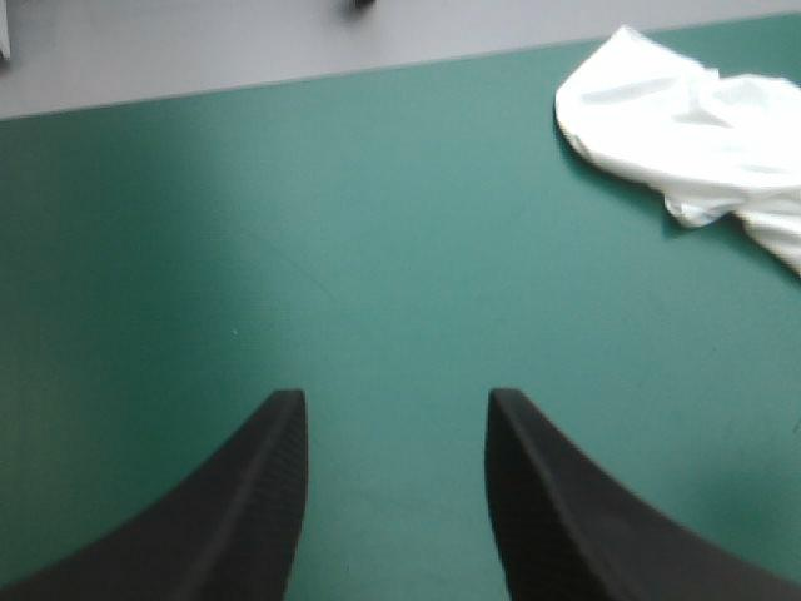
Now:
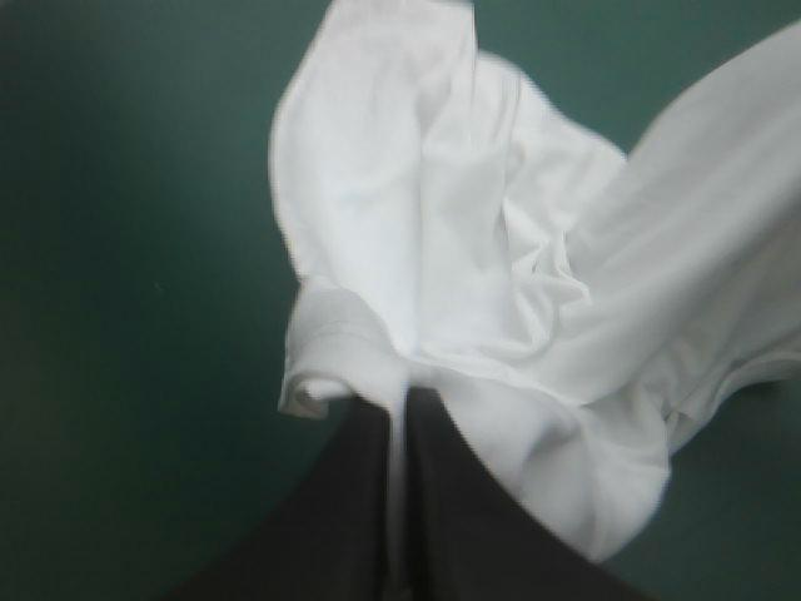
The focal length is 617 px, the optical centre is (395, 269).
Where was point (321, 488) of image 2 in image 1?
on the gripper
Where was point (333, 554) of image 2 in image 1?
on the gripper
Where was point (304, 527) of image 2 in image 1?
on the gripper
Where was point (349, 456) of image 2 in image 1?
on the gripper
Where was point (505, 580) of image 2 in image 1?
on the gripper
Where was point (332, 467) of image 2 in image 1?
on the gripper
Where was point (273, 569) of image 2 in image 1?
on the gripper
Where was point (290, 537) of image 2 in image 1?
on the gripper
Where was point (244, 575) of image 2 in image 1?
on the gripper
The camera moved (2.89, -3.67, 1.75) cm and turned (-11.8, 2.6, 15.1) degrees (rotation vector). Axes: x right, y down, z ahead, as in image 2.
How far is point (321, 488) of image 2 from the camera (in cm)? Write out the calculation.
In image 1: it moves with the camera, so can't triangulate
Estimated depth ≈ 8.2 cm
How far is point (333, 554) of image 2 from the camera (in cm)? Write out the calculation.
In image 1: it moves with the camera, so can't triangulate
Estimated depth ≈ 6.6 cm
